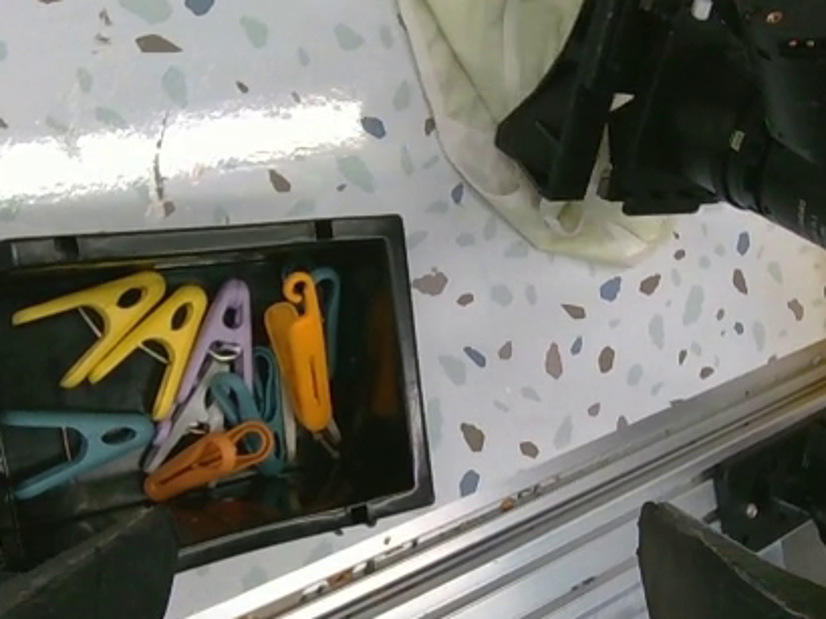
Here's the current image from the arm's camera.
From the teal clip at <109, 436>, in which camera directions and by how much does the orange clothespin at <218, 456> lie? Left/right, up/down, forward/back please.
A: 0.046 m right, 0.008 m down and 0.002 m back
B: 0.046 m left, 0.008 m down and 0.002 m back
Answer:
A
Camera directions only: what left/right, up/down and forward/back move takes the orange clothespin at <218, 456> to the orange clip at <293, 329>?
A: 0.030 m left, 0.052 m up and 0.005 m forward
B: 0.030 m right, 0.052 m up and 0.005 m forward
C: 0.030 m left, 0.052 m down and 0.005 m forward
D: 0.030 m right, 0.052 m down and 0.005 m forward
Answer:
B
